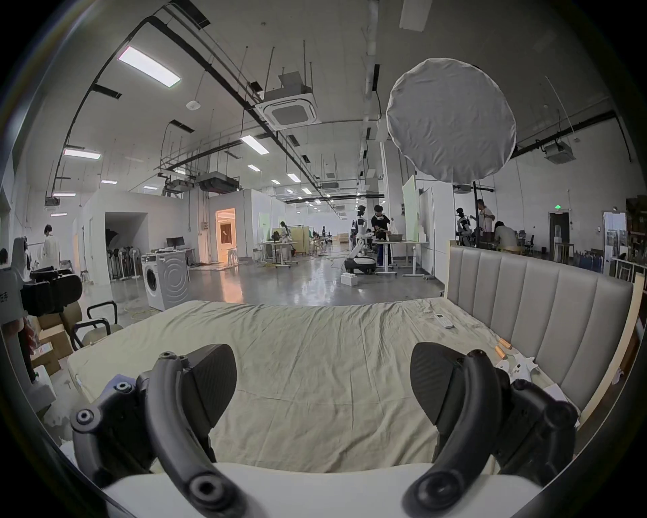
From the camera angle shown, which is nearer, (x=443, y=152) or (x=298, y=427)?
(x=298, y=427)

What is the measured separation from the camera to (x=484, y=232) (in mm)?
3047

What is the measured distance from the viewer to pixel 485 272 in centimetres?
69.4

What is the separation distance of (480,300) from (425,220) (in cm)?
343.0

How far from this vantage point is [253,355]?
0.656 meters

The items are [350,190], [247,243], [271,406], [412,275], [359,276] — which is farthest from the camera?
[350,190]

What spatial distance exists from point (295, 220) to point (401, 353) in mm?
7726

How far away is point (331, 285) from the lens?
11.590 ft

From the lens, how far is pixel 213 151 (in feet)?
14.756

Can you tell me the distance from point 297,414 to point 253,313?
31.40 inches

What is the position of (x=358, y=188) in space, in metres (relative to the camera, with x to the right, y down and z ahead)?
(1.461, -3.037, 7.722)

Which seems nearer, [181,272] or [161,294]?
[161,294]

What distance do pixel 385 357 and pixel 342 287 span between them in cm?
271.7

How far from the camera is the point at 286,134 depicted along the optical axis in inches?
257.64

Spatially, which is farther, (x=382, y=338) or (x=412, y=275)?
(x=412, y=275)

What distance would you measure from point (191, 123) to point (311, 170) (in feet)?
18.062

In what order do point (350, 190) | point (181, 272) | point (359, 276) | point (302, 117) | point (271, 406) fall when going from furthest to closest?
point (350, 190), point (359, 276), point (302, 117), point (181, 272), point (271, 406)

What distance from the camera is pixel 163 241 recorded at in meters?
5.635

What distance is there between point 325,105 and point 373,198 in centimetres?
408.0

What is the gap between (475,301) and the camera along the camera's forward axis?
762mm

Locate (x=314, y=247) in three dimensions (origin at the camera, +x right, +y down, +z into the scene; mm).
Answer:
(-360, -493, 7712)

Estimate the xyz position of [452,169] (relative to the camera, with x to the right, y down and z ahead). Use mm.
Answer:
(855, -592, 991)

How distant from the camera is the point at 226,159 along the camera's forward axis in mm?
6559
